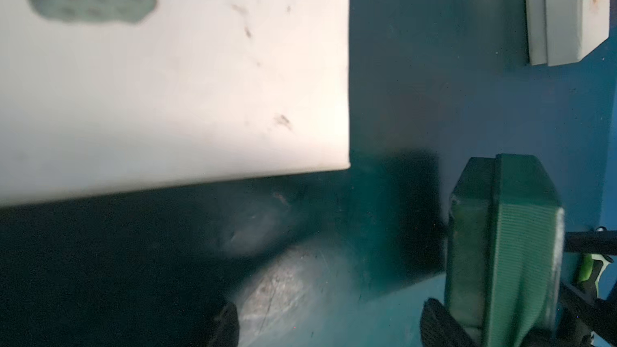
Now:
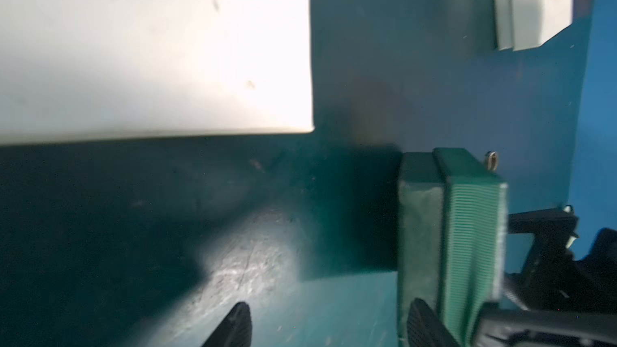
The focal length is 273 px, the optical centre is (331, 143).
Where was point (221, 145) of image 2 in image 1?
[244, 178]
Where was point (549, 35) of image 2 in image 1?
[588, 49]
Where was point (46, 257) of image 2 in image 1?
[51, 311]
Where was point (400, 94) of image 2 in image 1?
[430, 115]
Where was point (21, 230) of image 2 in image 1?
[25, 283]
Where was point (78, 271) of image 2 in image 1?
[86, 325]
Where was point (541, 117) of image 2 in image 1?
[572, 134]
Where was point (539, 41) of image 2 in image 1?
[578, 56]
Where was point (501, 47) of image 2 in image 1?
[534, 62]
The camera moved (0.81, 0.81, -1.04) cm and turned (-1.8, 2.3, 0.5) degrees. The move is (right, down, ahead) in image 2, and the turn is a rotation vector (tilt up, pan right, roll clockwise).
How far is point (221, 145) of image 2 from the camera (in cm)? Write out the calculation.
Match in image 1: (244, 178)
Lens distortion: small
Corrected for the turn = (244, 178) rotated by (1.8, -2.3, -0.5) degrees = (232, 171)
Shift in y = 171 - 145 = 26 px
Pixels from centre = 171 - 143 = 28 px
Depth = (focal length * move down - pixels from centre * move ahead) / shift = (273 * 0.81 - 28 * (-1.04)) / 26 = (221.13 - (-29.12)) / 26 = 250.25 / 26 = 9.6 cm
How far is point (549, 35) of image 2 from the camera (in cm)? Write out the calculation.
Match in image 1: (588, 49)
Lens distortion: small
Corrected for the turn = (588, 49) rotated by (1.8, -2.3, -0.5) degrees = (570, 41)
Shift in x = 570 - 549 = 21 px
Pixels from centre = 570 - 331 = 239 px
Depth = (focal length * move right - pixels from centre * move ahead) / shift = (273 * 0.81 - 239 * (-1.04)) / 21 = (221.13 - (-248.56)) / 21 = 469.69 / 21 = 22.4 cm
